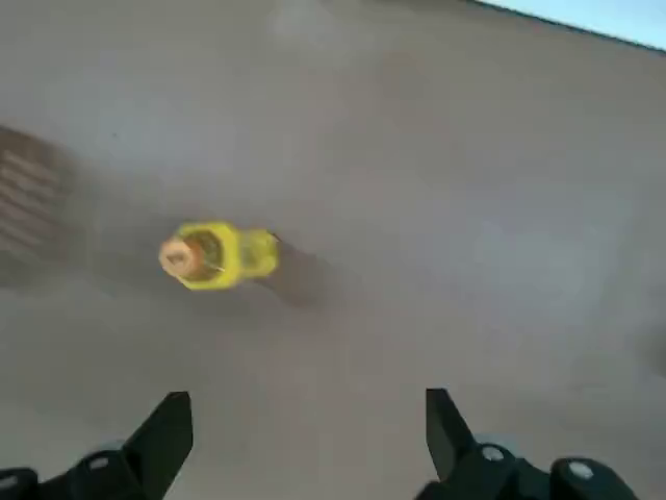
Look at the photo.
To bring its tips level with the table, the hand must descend 14.3 inches.
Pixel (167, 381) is 0.0 inches above the table.
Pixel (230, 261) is 6.4 inches above the table.
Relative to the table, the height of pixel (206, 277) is 6.8 inches.
